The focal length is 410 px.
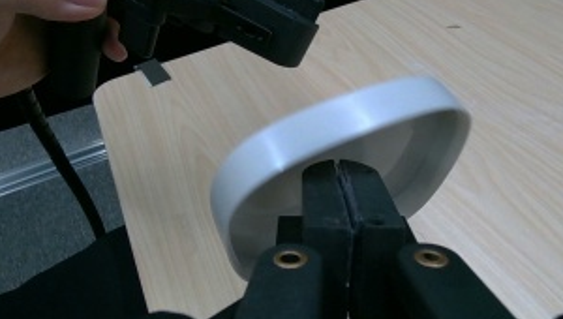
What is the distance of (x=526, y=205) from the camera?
0.908ft

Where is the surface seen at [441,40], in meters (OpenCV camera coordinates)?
(0.170, -0.126, 0.425)

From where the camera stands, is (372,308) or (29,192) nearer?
(372,308)

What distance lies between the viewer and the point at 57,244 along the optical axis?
1047 mm

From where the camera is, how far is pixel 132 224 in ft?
0.99

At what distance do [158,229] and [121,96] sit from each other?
0.570 ft

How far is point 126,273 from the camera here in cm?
33.4

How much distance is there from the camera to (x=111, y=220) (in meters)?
1.05

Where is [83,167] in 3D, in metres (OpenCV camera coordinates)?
(-0.566, 0.025, 1.195)

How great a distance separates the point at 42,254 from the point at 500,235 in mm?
1085

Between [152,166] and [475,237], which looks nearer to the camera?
[475,237]

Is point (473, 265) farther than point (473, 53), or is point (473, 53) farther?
point (473, 53)

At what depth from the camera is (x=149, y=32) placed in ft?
0.59

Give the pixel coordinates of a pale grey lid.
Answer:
(318,128)

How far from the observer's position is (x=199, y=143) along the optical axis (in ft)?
1.16

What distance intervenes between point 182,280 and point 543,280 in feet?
0.74

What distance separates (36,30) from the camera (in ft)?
0.70

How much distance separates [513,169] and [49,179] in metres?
1.24
